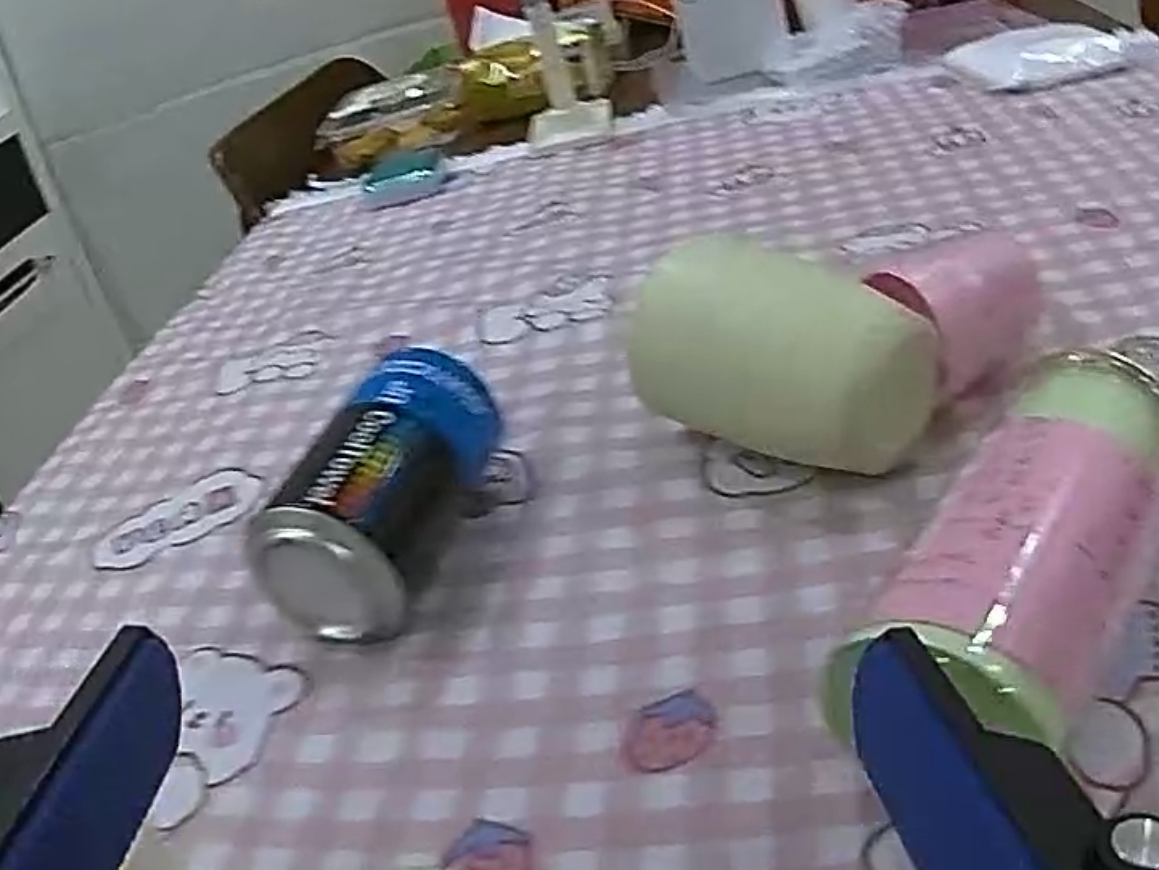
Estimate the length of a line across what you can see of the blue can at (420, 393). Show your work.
Real size ≈ 5.7 cm
Edges: (378, 364), (495, 446)
Apparent size = √((495 - 378)² + (446 - 364)²) = 143 px
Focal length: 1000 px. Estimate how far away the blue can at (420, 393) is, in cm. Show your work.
Distance from the camera = focal length · real size / apparent size = 1000 · 5.7 / 143 = 39.9 cm
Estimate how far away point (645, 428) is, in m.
0.429
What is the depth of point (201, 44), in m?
1.388
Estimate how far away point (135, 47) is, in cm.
140.7
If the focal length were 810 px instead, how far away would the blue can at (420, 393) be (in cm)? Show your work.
Distance from the camera = focal length · real size / apparent size = 810 · 5.7 / 143 = 32.3 cm
